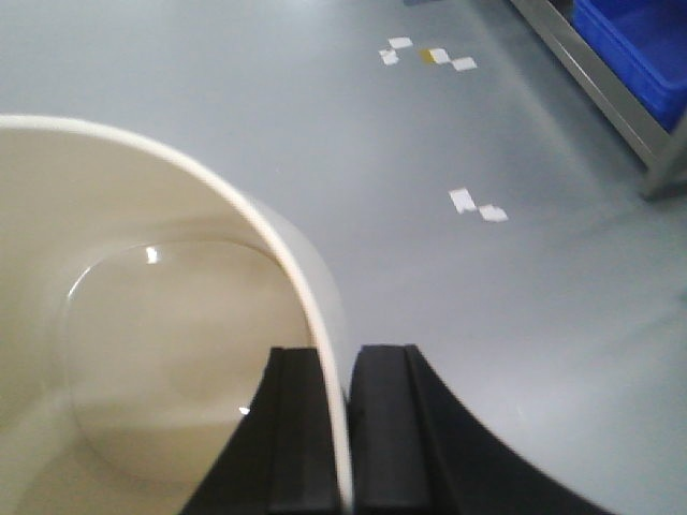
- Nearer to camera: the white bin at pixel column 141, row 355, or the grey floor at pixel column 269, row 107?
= white bin
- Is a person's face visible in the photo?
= No, there is no face visible in the photo.
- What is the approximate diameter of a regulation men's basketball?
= About 24 centimetres
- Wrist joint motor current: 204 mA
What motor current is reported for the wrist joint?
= 204 mA
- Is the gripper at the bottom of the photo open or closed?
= Closed, on the container's rim
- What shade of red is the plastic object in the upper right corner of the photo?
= It is blue, not red
